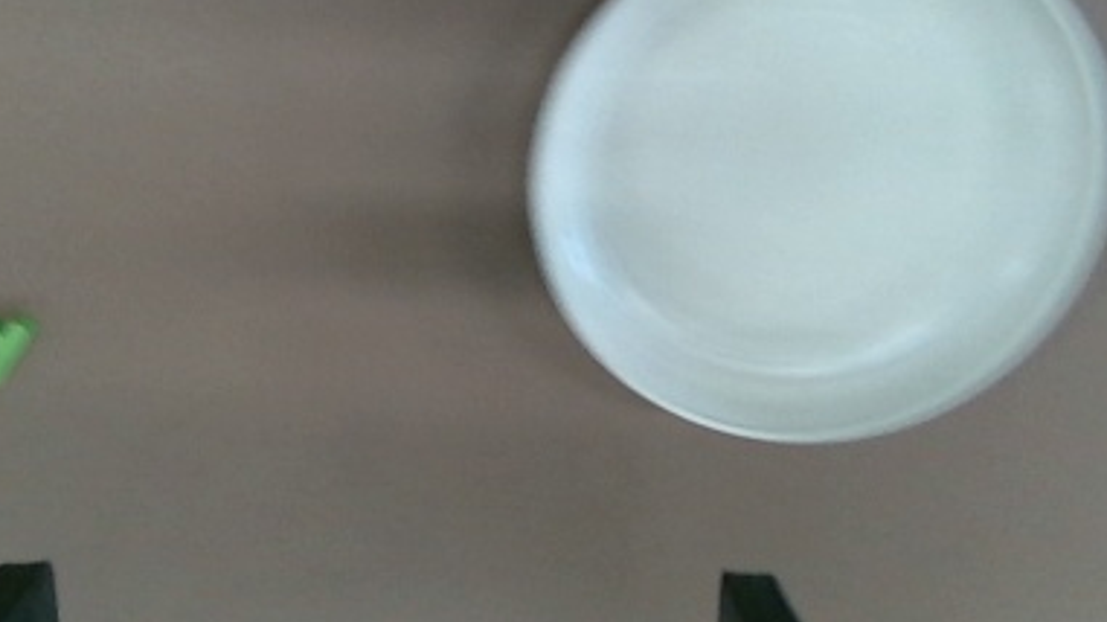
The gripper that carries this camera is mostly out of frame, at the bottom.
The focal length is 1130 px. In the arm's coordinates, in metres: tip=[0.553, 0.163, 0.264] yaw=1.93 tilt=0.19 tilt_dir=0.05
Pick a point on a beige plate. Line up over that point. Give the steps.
Beige plate: at (829, 172)
Going straight down, the gripper lands at: (477, 134)
Error right in the image ≈ 0.128 m
Error up in the image ≈ -0.014 m
Image right, in the arm's axes = (cos(yaw), sin(yaw)) = (cos(1.93), sin(1.93)) = (-0.352, 0.936)
Image up, in the arm's axes = (-sin(yaw), cos(yaw)) = (-0.936, -0.352)
Move = error right · image right + error up · image up = 0.128 · (-0.352, 0.936) + (-0.014) · (-0.936, -0.352) = (-0.032, 0.125) m
Goal = tip + move = (0.553, 0.163) + (-0.032, 0.125) = (0.521, 0.288) m
Length of the move = √((-0.032)² + 0.125²) = 0.129 m
Lined up before moving (within 0.02 m)? 0.129 ≥ 0.02, so no
